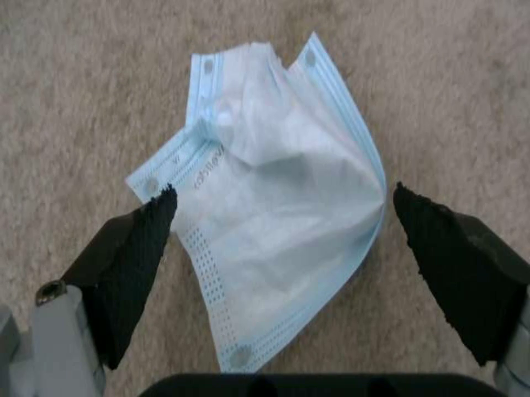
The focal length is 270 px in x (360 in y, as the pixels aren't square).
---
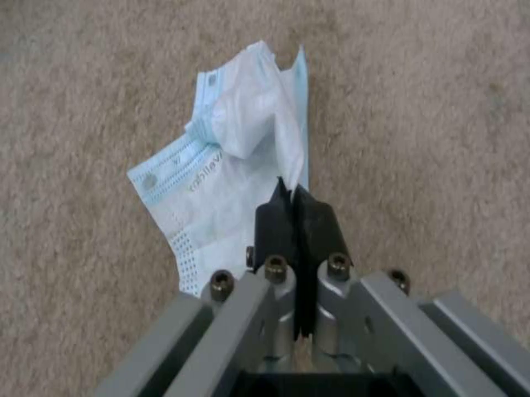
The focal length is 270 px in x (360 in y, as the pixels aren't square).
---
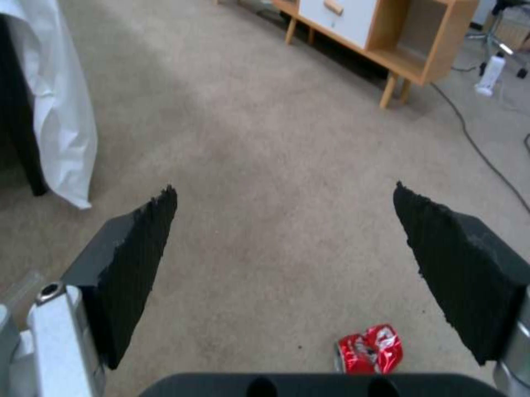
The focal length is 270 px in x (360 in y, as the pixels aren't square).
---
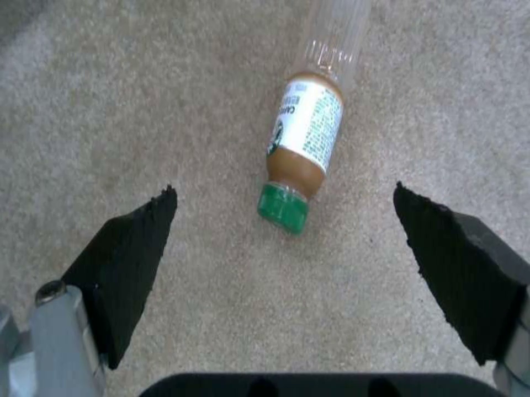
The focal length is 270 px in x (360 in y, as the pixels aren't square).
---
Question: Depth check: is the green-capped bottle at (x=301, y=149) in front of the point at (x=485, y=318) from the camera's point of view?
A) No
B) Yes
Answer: A) No

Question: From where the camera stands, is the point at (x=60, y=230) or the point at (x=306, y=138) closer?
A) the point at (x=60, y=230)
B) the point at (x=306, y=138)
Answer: B) the point at (x=306, y=138)

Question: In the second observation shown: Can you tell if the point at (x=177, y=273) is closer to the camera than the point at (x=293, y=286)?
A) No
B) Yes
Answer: A) No

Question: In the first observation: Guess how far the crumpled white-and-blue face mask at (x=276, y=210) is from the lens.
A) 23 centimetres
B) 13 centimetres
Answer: B) 13 centimetres

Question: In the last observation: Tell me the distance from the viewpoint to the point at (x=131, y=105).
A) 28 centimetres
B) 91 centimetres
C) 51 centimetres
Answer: A) 28 centimetres

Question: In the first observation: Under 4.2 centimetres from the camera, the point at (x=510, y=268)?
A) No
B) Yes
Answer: A) No

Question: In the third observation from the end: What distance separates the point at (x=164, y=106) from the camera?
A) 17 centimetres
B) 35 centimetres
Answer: A) 17 centimetres

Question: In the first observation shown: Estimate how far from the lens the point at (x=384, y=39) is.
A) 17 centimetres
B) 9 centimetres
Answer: A) 17 centimetres

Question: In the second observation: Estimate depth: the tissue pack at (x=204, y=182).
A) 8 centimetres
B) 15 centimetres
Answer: B) 15 centimetres

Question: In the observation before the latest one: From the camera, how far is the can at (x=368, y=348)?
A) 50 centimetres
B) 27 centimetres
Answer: A) 50 centimetres

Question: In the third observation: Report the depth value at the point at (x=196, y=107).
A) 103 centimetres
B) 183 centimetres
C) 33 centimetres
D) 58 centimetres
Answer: A) 103 centimetres

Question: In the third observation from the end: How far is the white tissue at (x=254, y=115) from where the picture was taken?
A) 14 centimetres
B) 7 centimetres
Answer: A) 14 centimetres

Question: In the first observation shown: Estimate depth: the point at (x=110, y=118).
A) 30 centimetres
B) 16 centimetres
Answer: B) 16 centimetres

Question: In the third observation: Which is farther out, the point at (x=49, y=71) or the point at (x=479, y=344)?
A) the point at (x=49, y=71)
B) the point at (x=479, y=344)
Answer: A) the point at (x=49, y=71)

